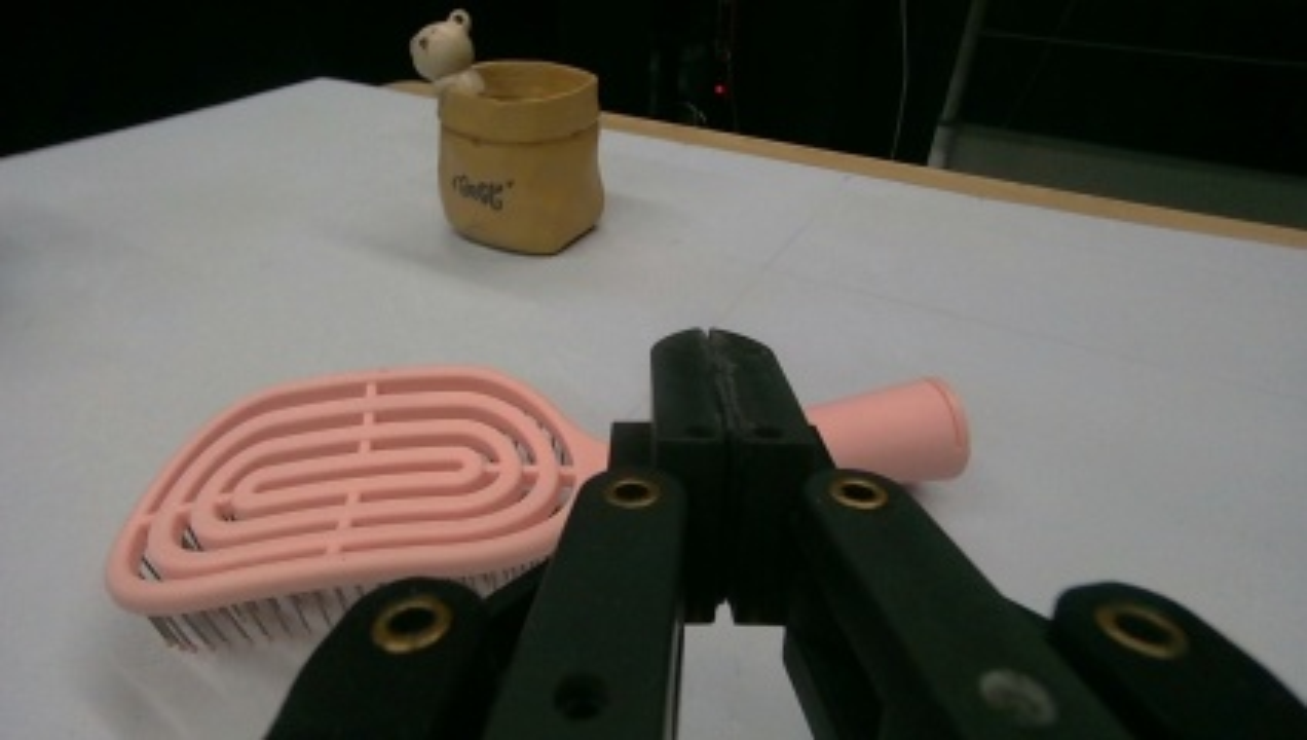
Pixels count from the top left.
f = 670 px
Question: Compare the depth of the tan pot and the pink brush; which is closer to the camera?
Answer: The pink brush.

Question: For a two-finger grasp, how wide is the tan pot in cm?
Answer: 7.4 cm.

